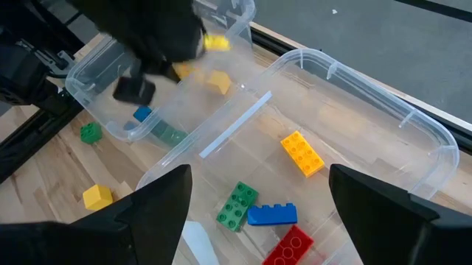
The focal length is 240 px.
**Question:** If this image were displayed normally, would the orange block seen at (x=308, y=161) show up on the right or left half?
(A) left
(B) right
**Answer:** (B)

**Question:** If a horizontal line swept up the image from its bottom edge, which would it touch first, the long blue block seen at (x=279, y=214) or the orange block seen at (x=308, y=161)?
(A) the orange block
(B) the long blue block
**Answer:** (B)

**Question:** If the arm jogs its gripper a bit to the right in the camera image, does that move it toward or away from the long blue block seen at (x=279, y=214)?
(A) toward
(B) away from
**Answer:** (A)

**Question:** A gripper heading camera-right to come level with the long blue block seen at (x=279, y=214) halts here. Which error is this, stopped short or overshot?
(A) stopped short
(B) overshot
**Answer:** (A)

